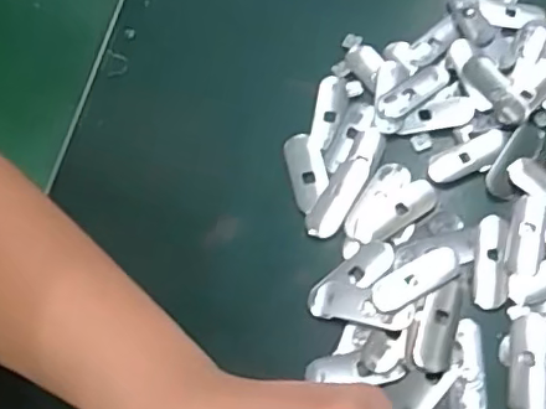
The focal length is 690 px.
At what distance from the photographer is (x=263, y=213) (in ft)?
1.285

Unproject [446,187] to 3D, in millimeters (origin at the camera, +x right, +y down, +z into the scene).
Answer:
(97, -9, 376)

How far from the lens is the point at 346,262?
364 millimetres

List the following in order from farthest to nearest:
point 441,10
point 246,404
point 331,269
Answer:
1. point 441,10
2. point 331,269
3. point 246,404

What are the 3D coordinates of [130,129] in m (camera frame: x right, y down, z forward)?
(-0.083, -0.045, 0.432)

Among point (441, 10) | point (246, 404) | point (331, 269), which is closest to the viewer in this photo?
point (246, 404)

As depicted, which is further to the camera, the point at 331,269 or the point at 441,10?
the point at 441,10

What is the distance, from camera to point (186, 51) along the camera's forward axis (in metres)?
0.452

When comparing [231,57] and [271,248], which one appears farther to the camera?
[231,57]

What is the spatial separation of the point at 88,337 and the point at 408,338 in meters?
0.152

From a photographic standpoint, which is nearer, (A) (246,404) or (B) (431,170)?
(A) (246,404)

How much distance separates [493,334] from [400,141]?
12.2cm

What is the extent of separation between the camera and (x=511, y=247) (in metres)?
0.352

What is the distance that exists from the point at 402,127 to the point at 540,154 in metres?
0.080

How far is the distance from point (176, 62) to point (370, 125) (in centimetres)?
13.3

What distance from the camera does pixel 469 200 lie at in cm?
37.0

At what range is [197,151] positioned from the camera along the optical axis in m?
0.421

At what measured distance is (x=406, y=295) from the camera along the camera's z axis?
0.347m

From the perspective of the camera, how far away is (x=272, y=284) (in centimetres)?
36.8

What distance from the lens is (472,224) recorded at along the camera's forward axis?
0.363 metres

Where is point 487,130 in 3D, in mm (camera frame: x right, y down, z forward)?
(123, -43, 384)

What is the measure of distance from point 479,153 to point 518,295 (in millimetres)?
86

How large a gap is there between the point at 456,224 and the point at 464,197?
0.018 metres
